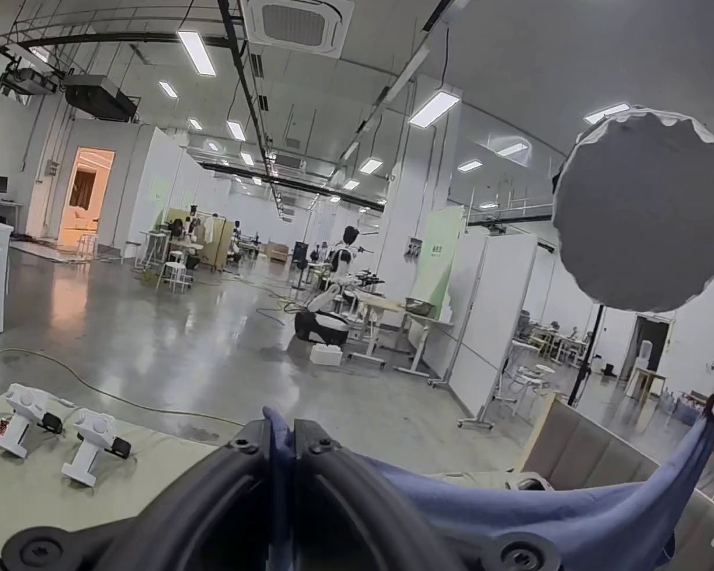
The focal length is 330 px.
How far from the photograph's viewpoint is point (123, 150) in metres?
5.162

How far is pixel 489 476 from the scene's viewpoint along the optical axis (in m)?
1.125

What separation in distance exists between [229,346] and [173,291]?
2.172 metres

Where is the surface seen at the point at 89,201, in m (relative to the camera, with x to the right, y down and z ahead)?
(-5.374, -1.784, 5.081)

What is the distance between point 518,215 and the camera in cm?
776.0

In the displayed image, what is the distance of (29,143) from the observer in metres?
3.796

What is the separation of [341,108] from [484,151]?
338.0 cm

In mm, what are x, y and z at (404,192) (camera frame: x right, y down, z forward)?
(931, -1714, 6045)

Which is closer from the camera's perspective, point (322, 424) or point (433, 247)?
point (322, 424)

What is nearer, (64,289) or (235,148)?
(64,289)

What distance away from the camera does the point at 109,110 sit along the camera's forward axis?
4.619 meters

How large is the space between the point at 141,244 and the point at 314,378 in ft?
16.422

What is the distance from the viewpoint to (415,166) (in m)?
6.067

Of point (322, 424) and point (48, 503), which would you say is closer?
point (48, 503)

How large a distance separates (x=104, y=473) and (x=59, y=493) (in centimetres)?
14.3

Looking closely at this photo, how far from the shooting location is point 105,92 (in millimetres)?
4062

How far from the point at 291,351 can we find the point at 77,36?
5.453 m

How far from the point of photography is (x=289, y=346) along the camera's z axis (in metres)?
3.770

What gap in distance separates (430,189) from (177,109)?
5.720 metres

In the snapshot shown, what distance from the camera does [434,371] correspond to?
13.329ft

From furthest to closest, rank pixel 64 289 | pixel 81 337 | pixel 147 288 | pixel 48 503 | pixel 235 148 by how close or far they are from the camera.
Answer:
pixel 235 148, pixel 147 288, pixel 64 289, pixel 81 337, pixel 48 503

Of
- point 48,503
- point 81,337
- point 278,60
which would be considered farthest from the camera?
point 278,60

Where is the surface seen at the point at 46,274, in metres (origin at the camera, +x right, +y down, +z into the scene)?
(-4.232, -0.157, 3.162)
